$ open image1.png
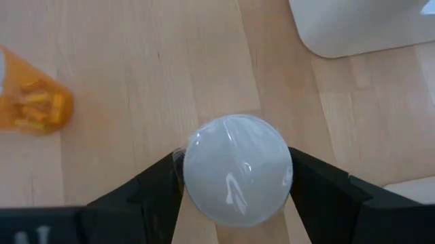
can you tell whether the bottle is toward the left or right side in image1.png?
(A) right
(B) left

(B)

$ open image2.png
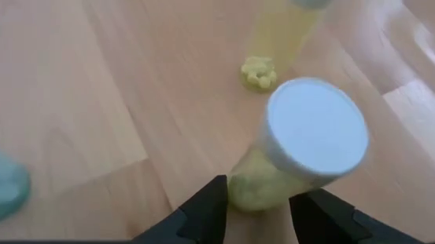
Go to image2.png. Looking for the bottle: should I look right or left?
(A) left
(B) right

(B)

